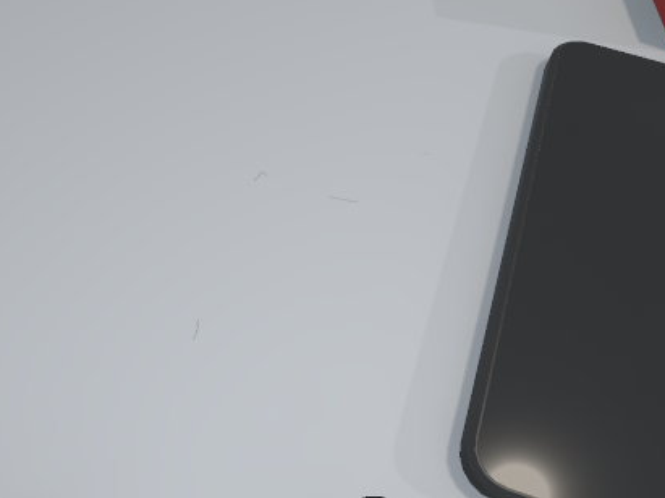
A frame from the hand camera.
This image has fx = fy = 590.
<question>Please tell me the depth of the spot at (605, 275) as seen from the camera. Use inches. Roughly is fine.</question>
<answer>Around 6 inches</answer>
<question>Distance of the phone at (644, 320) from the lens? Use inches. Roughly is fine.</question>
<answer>Around 5 inches</answer>
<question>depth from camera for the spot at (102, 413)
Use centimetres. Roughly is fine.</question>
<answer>Around 13 centimetres</answer>
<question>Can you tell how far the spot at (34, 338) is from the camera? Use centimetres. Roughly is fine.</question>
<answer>Around 13 centimetres</answer>
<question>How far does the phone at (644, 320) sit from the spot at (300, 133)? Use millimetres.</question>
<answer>Around 102 millimetres</answer>
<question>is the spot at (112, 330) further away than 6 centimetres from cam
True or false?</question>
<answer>True</answer>
